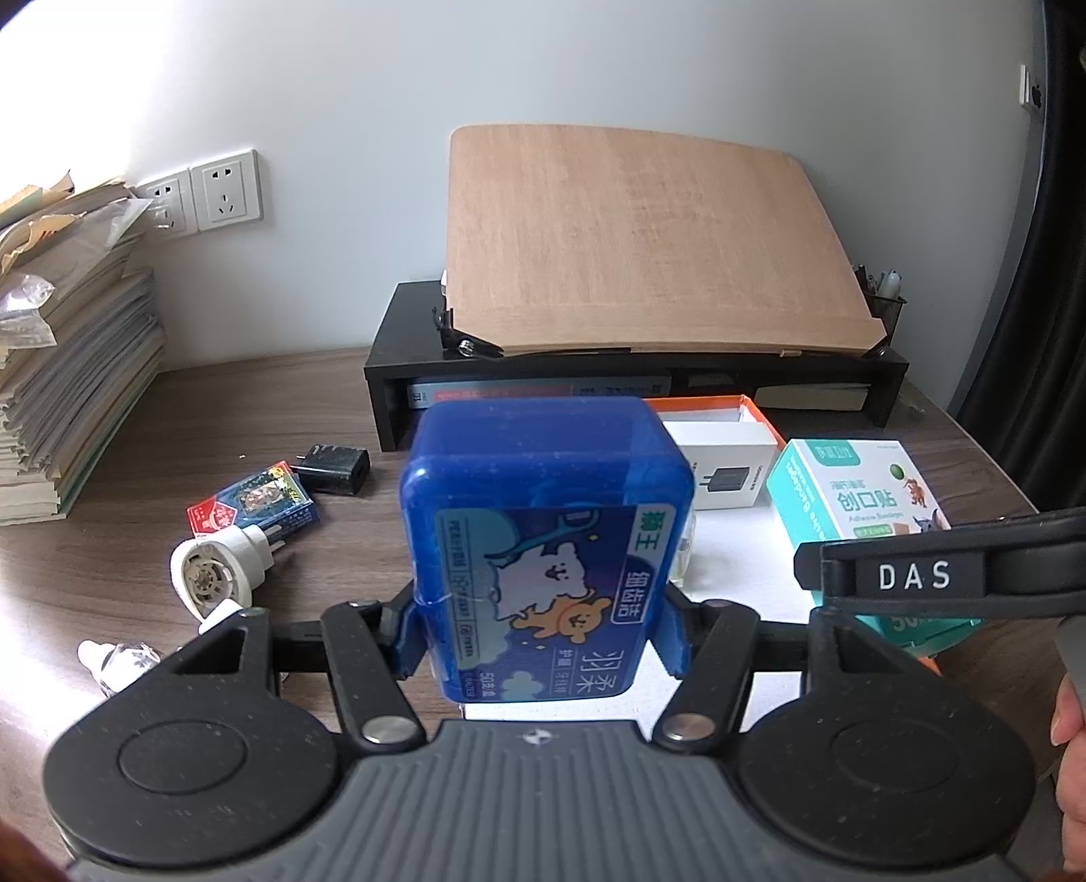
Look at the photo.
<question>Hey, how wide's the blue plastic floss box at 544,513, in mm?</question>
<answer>It measures about 54 mm.</answer>
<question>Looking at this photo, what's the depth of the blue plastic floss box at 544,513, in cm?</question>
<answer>The depth is 9.3 cm.</answer>
